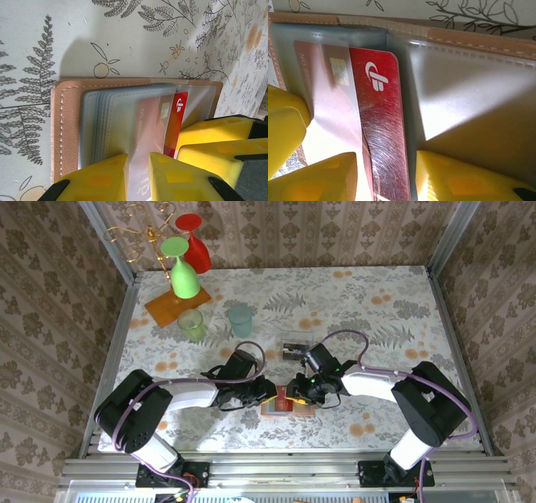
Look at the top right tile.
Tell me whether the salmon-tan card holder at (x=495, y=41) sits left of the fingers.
no
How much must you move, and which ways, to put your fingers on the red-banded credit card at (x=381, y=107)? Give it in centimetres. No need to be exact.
left 0 cm, up 2 cm, forward 1 cm
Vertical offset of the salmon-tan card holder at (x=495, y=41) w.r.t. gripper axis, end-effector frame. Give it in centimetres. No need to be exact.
up 5 cm
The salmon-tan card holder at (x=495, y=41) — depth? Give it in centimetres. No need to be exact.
7 cm
